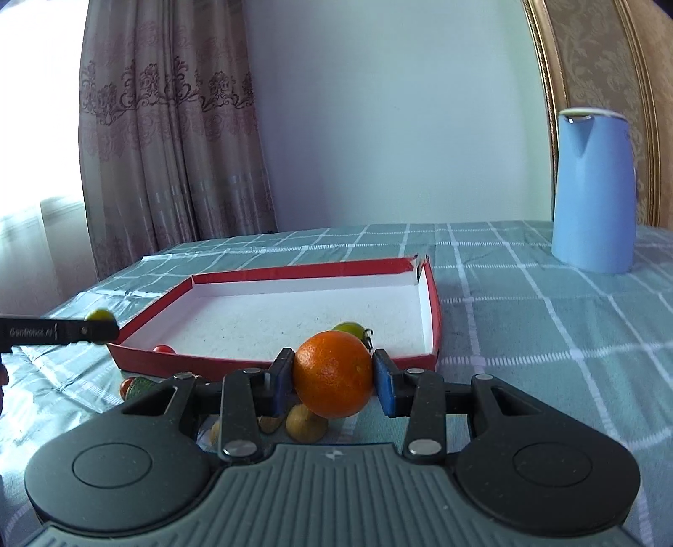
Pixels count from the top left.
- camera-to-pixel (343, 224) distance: 1.326 m
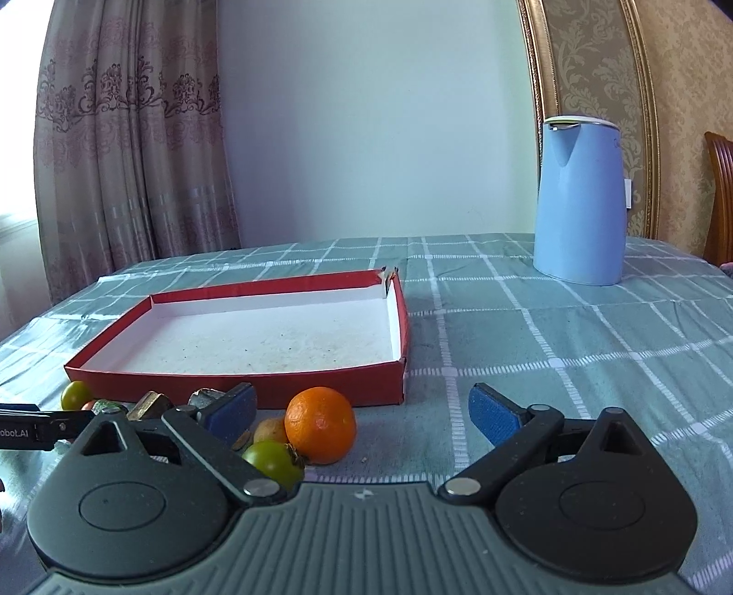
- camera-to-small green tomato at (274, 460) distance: 0.152 m
